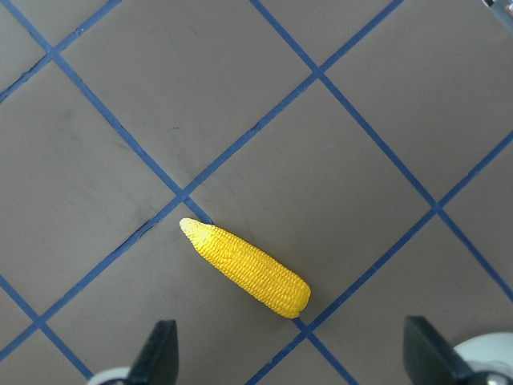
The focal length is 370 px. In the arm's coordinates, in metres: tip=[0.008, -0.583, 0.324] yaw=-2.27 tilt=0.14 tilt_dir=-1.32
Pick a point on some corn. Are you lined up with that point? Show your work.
Corn: pixel (244, 264)
Going straight down, the gripper lands at: (249, 242)
Gap right in the image ~ -0.006 m
Gap up in the image ~ -0.022 m
Image right, in the arm's axes = (cos(yaw), sin(yaw)) = (cos(-2.27), sin(-2.27)) = (-0.644, -0.765)
Image up, in the arm's axes = (-sin(yaw), cos(yaw)) = (0.765, -0.644)
Move = gap right * image right + gap up * image up = -0.006 * (-0.644, -0.765) + (-0.022) * (0.765, -0.644) = (-0.013, 0.019) m
Target = tip + move = (0.008, -0.583) + (-0.013, 0.019) = (-0.005, -0.564) m
Length of the move = sqrt((-0.013)**2 + 0.019**2) = 0.023 m
Lined up (within 0.02 m)? 0.023 >= 0.02, so no
